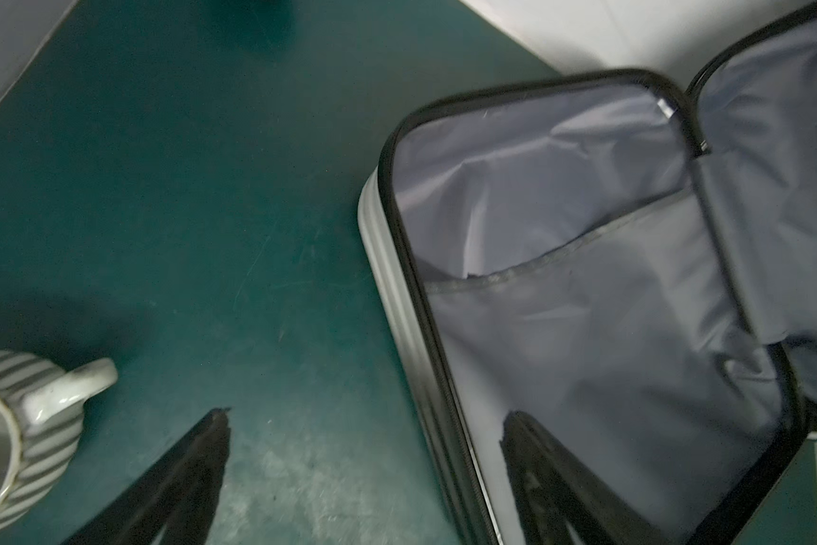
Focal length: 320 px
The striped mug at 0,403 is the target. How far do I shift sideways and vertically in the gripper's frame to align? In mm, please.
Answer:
You'd move 199 millimetres left and 57 millimetres down.
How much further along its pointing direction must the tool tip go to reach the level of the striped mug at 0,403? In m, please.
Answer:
0.057 metres in the pointing direction.
